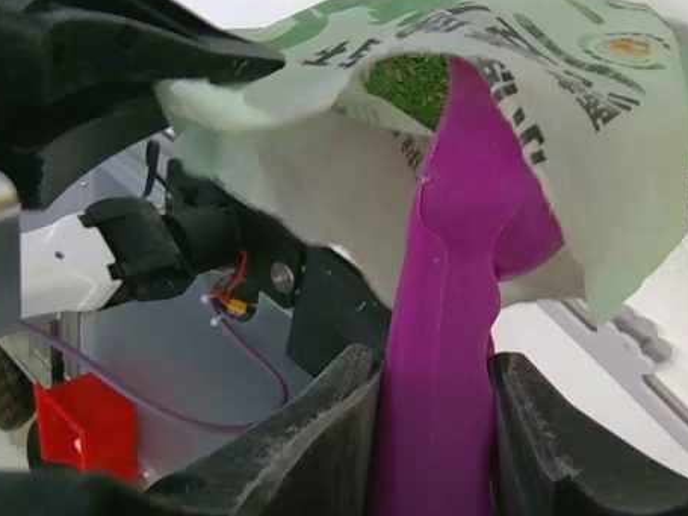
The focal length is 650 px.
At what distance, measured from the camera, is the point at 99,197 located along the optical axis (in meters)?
0.828

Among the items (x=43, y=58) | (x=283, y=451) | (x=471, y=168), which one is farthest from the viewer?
(x=43, y=58)

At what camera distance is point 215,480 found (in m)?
0.074

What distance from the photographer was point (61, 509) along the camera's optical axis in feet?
0.113

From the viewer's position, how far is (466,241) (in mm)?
139

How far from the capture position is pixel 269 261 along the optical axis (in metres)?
0.640

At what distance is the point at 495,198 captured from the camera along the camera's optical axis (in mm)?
148

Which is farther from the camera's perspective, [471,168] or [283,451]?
[471,168]

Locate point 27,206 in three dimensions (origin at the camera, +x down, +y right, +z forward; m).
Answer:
(-0.015, -0.089, 0.202)

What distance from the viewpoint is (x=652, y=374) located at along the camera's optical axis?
395 mm

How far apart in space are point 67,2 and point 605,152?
177mm

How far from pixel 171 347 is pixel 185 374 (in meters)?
0.038

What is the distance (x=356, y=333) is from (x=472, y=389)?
472 millimetres

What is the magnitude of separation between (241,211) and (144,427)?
463 millimetres

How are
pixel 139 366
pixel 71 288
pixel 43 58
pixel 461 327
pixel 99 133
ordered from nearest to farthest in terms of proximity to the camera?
pixel 461 327 → pixel 43 58 → pixel 99 133 → pixel 71 288 → pixel 139 366

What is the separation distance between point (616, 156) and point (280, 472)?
0.133m

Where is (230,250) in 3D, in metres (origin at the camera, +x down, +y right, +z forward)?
(-0.007, -0.104, 0.643)

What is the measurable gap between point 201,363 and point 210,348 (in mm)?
37

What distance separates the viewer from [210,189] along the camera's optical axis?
0.667 m

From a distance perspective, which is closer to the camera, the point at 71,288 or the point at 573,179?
the point at 573,179

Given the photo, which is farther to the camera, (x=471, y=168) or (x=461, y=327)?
(x=471, y=168)

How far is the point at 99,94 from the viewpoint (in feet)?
0.719

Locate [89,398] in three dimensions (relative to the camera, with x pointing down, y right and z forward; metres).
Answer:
(0.196, -0.347, 0.965)
